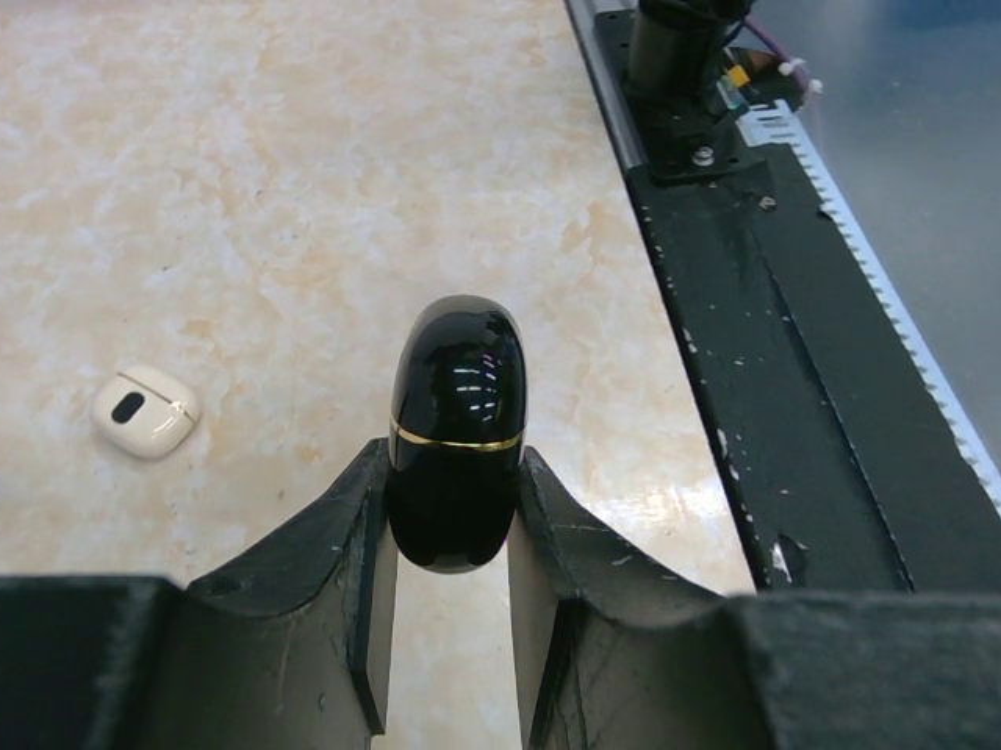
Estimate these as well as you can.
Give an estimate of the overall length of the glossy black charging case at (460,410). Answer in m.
About 0.048 m.
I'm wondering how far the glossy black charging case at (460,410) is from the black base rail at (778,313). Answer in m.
About 0.343 m.
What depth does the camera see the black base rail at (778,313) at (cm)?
About 38.8 cm.
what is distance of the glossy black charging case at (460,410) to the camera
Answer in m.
About 0.104 m.
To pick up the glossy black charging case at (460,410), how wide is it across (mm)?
About 21 mm.
